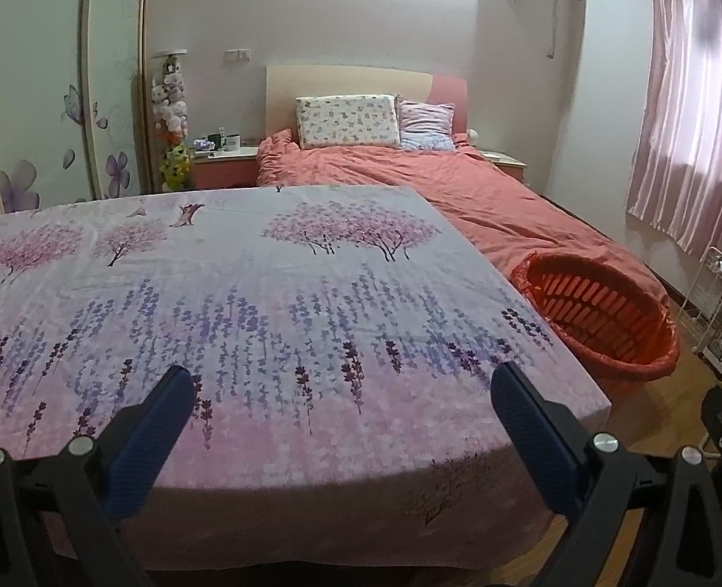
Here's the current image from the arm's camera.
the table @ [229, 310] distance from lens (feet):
1
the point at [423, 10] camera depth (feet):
6
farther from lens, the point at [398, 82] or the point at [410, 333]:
point at [398, 82]
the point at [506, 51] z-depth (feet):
7
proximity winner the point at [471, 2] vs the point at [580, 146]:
point at [471, 2]
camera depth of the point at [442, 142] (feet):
7
